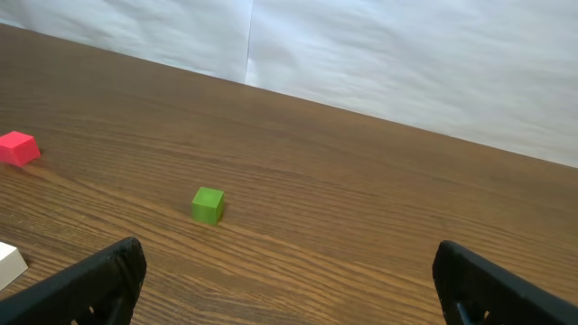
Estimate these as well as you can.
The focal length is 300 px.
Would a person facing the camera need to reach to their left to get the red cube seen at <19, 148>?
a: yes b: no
b
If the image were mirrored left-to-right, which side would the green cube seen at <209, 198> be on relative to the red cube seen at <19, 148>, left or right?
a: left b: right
a
